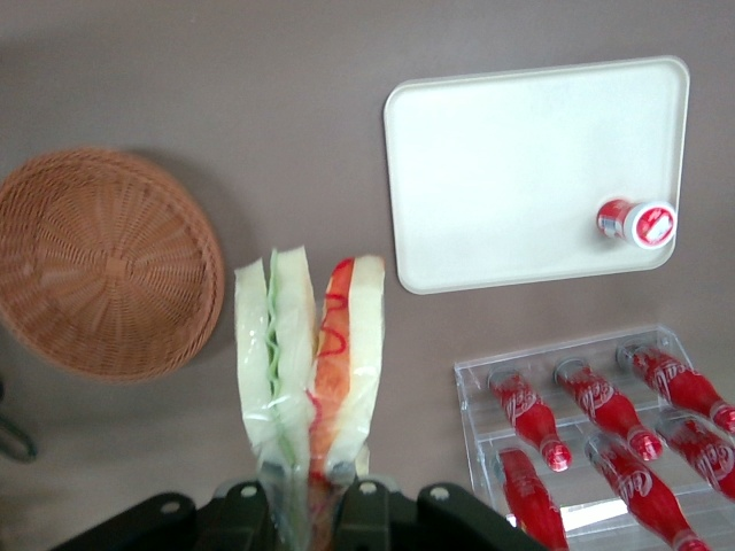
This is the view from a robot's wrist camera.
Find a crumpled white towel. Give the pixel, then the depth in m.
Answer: Not in view
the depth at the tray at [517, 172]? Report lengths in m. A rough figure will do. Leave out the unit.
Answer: 0.57
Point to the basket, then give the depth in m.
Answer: [105, 264], 0.57 m
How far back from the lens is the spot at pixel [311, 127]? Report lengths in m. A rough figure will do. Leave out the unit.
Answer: 0.55
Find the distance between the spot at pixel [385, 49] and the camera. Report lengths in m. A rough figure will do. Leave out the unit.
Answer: 0.53
